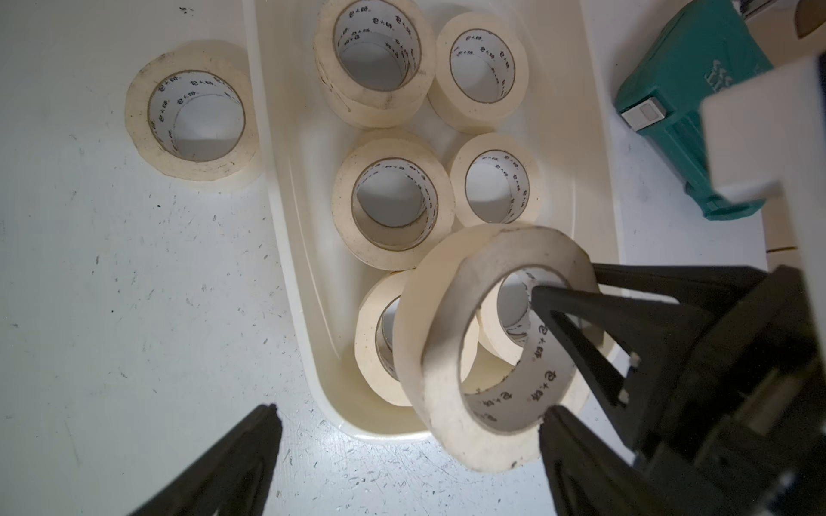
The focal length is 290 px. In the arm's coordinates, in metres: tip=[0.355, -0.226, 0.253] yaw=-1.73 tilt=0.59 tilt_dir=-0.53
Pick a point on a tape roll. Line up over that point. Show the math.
Tape roll: at (442, 357)
Spot straight below the gripper: (367, 332)
Error right in the image ≈ 0.023 m
Error up in the image ≈ 0.010 m (measured parallel to the ground, though from here the point appears below the landing spot)
Image right, in the arm's axes = (cos(yaw), sin(yaw)) = (cos(-1.73), sin(-1.73)) = (-0.159, -0.987)
Image up, in the arm's axes = (-sin(yaw), cos(yaw)) = (0.987, -0.159)
Move = error right × image right + error up × image up = 0.023 × (-0.159, -0.987) + 0.010 × (0.987, -0.159) = (0.006, -0.024) m
Target = tip + move = (0.355, -0.226) + (0.006, -0.024) = (0.361, -0.250) m
Length of the move = √(0.006² + (-0.024)²) = 0.025 m
Lined up to begin with (within 0.02 m)? 0.025 ≥ 0.02, so no
